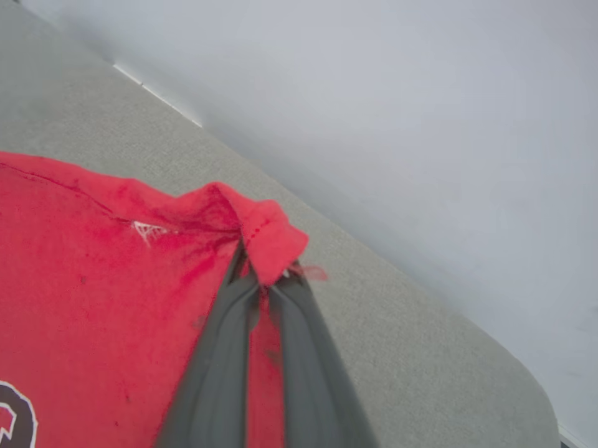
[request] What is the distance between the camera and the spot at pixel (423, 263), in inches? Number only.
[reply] 22.3
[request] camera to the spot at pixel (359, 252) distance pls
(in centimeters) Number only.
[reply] 37.6
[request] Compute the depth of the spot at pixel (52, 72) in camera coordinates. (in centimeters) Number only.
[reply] 34.8
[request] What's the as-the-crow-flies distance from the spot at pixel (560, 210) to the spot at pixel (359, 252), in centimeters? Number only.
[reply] 25.1
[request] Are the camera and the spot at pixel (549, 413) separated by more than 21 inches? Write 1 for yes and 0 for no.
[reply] 0
